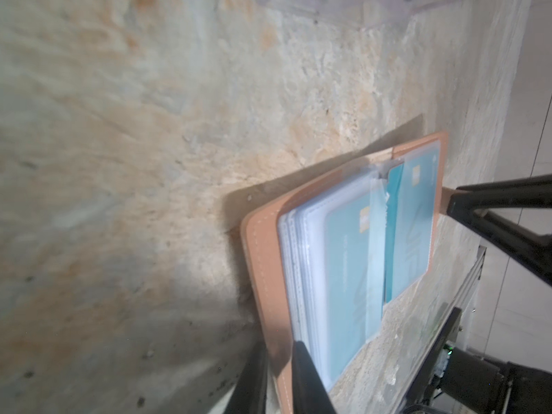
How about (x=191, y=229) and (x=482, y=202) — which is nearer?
(x=191, y=229)

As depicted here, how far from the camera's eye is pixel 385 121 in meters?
0.130

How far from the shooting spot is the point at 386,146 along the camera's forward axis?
13.6 centimetres

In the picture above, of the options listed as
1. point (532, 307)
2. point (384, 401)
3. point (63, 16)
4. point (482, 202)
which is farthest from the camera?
point (532, 307)

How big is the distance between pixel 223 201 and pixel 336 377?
0.337 ft

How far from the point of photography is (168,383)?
2.72 inches

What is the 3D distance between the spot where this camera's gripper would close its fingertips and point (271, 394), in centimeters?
2.7

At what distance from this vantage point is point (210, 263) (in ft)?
0.237

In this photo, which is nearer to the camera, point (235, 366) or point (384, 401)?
point (235, 366)

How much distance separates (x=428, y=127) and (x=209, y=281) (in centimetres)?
18.6

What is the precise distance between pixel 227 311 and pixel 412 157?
0.126m

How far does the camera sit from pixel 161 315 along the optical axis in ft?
0.212

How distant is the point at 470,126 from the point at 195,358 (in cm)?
32.4

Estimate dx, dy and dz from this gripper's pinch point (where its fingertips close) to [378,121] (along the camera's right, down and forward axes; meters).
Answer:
(0.054, -0.098, 0.034)

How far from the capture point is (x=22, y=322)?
4.7cm

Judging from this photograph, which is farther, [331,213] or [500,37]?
[500,37]

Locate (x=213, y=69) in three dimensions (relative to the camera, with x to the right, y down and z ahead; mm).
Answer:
(-17, -34, 64)

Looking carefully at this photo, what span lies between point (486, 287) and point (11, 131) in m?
0.796

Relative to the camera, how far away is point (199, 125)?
0.209ft

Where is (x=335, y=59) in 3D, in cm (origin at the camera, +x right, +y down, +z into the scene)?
(2.4, -5.5, 9.5)

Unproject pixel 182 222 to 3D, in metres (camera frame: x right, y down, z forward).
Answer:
(-0.026, 0.004, 0.065)

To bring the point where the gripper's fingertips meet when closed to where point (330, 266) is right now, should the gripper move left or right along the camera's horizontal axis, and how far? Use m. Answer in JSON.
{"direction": "right", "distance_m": 0.022}

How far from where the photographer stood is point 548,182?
0.141 meters

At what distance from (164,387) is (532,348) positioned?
831 millimetres

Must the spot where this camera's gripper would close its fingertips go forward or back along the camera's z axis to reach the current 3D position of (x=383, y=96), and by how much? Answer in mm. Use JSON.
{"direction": "forward", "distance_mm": 33}

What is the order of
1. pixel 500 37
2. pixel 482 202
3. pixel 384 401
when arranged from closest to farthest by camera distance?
pixel 482 202, pixel 384 401, pixel 500 37

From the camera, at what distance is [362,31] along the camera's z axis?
0.338ft
